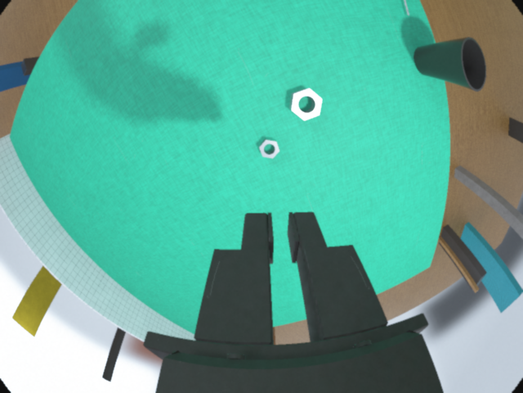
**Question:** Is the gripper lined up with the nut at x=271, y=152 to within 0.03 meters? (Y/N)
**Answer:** Y

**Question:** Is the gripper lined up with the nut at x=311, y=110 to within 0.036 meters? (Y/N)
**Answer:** N

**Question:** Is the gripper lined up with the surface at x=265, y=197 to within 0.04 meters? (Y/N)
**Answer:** N

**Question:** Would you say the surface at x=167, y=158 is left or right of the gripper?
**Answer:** left

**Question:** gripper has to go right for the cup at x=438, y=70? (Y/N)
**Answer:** Y

